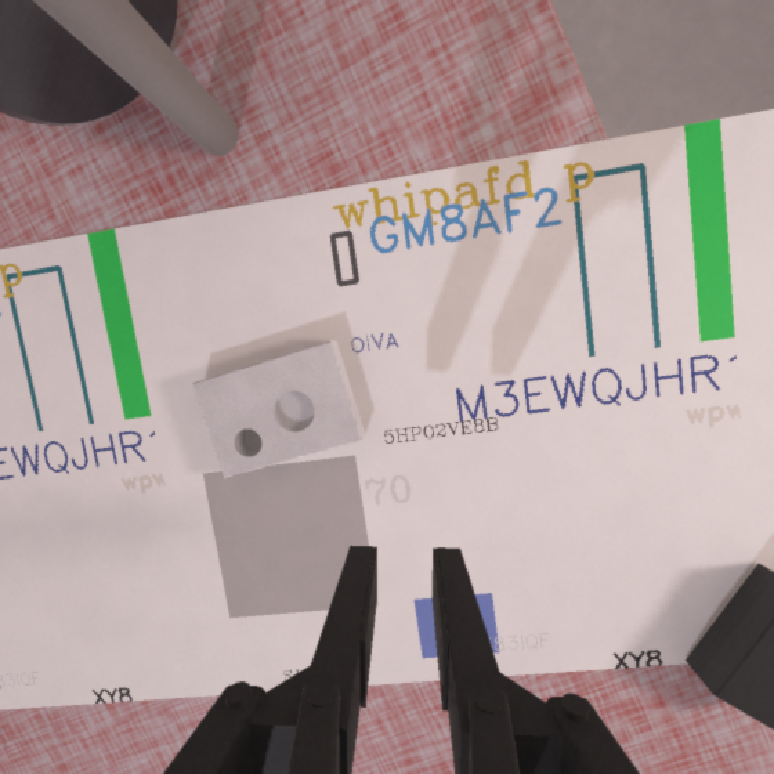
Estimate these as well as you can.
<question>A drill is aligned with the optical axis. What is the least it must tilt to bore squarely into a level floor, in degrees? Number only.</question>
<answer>8</answer>
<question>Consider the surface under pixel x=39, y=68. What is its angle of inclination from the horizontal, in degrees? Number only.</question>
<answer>90</answer>
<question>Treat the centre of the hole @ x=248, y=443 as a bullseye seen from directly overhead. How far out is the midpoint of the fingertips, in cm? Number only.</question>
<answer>7.4</answer>
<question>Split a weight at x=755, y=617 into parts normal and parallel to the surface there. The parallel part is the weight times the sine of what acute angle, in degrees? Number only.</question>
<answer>90</answer>
